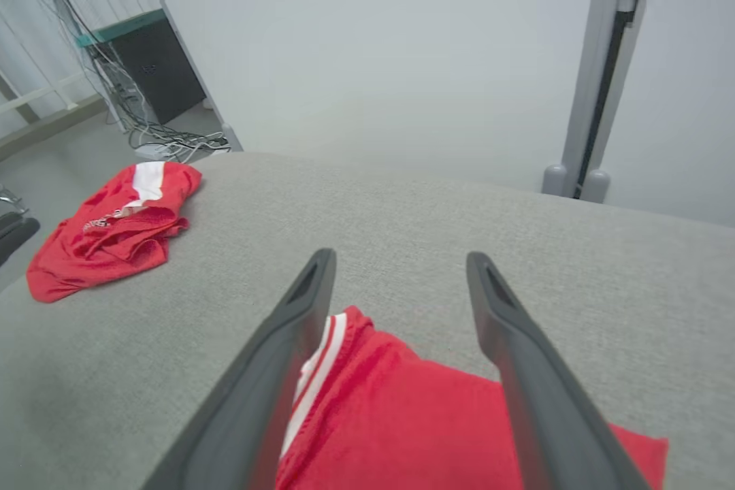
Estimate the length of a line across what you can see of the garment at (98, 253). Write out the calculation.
True span ≈ 23.8 cm
Edges: (42, 301), (197, 171)
Span in pixels = √((197 − 42)² + (301 − 171)²) = 202 px
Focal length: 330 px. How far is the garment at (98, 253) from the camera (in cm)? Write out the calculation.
Depth = focal length × true span ÷ span in pixels = 330 × 23.8 ÷ 202 = 38.9 cm
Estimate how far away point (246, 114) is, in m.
0.954
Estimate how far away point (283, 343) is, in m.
0.072
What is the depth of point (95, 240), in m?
0.372
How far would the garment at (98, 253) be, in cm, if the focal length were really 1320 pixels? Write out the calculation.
Depth = focal length × true span ÷ span in pixels = 1320 × 23.8 ÷ 202 = 155.5 cm
